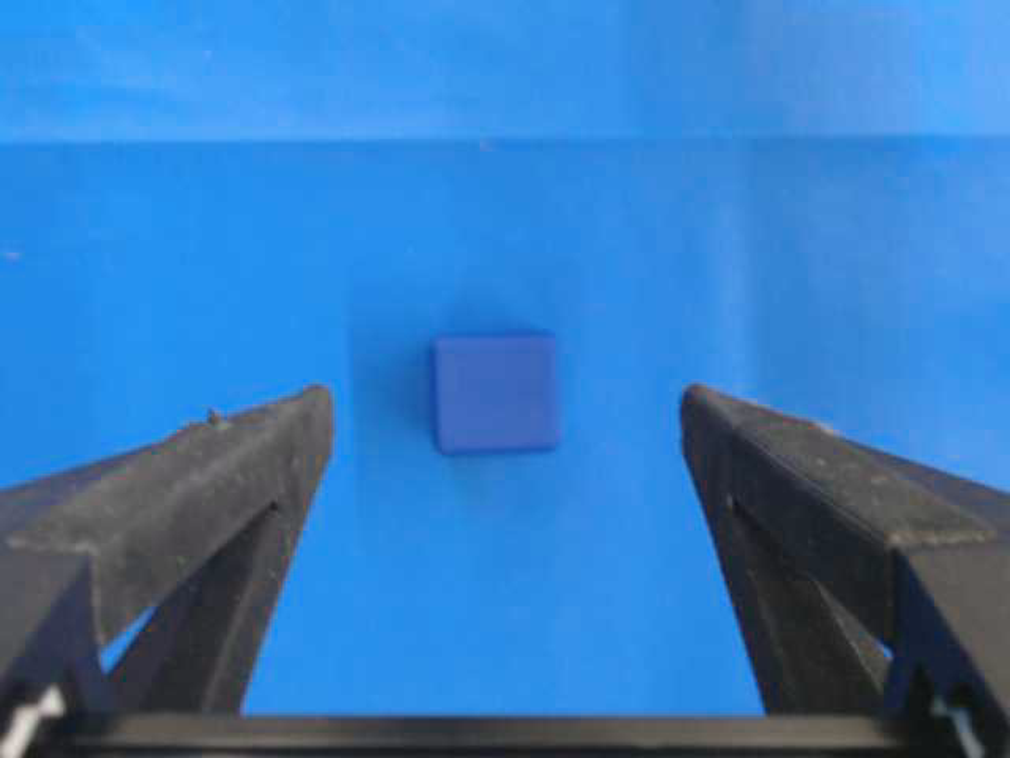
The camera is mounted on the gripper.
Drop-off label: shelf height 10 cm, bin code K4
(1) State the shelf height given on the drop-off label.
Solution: The shelf height is 10 cm.
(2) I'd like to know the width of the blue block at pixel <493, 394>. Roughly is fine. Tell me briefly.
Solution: Somewhere near 0.04 m.
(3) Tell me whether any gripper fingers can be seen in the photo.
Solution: Yes, two of them.
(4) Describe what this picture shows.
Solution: A small, dark blue square block sits on a bright blue surface between the two dark fingers of a gripper.
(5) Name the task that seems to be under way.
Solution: Picking up a block.
